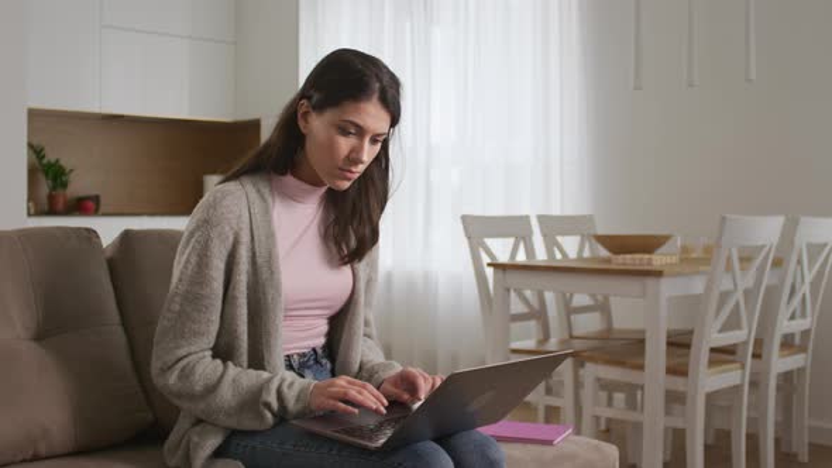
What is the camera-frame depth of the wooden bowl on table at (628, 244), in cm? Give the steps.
Edge pixels: (592, 237), (673, 237)
True size across the line of sight ≈ 28.4 cm
Size in the image = 673 − 592 = 81 px
Focal length ≈ 1010 px
Distance from the camera = focal length × true size ÷ size in the image = 1010 × 28.4 ÷ 81 = 354.1 cm
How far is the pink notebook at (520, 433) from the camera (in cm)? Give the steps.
Edge pixels: (480, 429), (568, 435)
True size across the line of sight ≈ 18.0 cm
Size in the image = √((568 − 480)² + (435 − 429)²) = 88 px
Distance from the camera = focal length × true size ÷ size in the image = 1010 × 18.0 ÷ 88 = 206.6 cm
